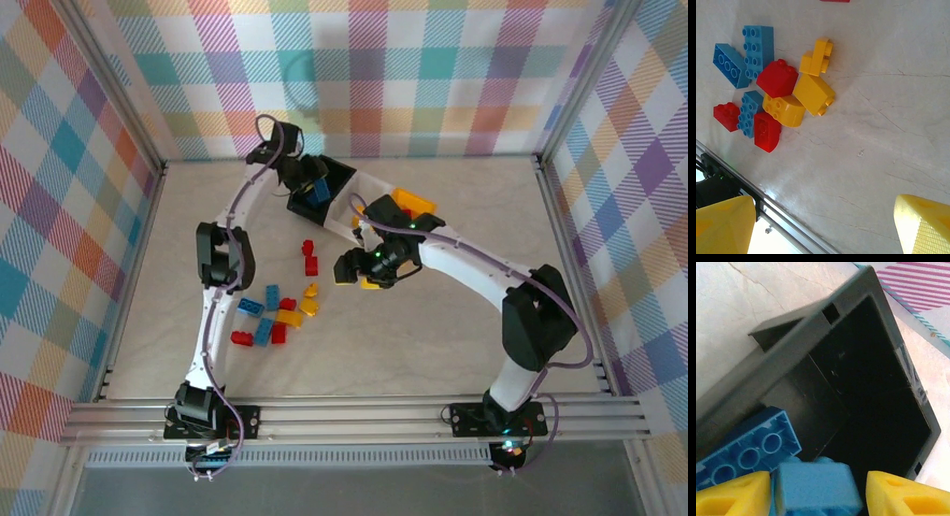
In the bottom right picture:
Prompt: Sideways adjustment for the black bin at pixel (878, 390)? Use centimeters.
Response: Right by 4.1 centimeters.

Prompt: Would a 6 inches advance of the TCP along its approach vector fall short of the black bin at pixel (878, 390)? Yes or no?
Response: No.

